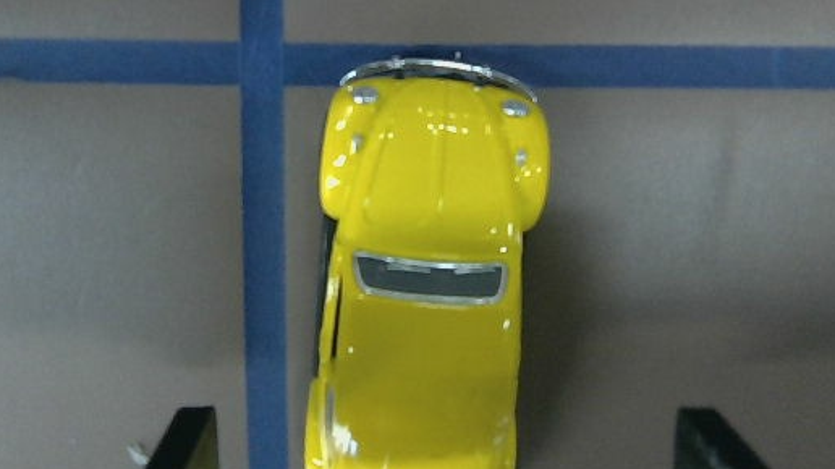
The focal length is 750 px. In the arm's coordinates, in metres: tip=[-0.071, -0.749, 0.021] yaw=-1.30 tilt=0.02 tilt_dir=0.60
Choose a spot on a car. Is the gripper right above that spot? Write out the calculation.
Car: pixel (434, 177)
Going straight down, the gripper lands at: (441, 425)
Error right in the image ~ -0.002 m
Error up in the image ~ 0.054 m
Image right, in the arm's axes = (cos(yaw), sin(yaw)) = (cos(-1.30), sin(-1.30)) = (0.267, -0.964)
Image up, in the arm's axes = (-sin(yaw), cos(yaw)) = (0.964, 0.267)
Move = error right * image right + error up * image up = -0.002 * (0.267, -0.964) + 0.054 * (0.964, 0.267) = (0.052, 0.016) m
Goal = tip + move = (-0.071, -0.749) + (0.052, 0.016) = (-0.019, -0.733) m
Distance to move = sqrt(0.052**2 + 0.016**2) = 0.054 m
Lined up (within 0.02 m)? 0.054 >= 0.02, so no
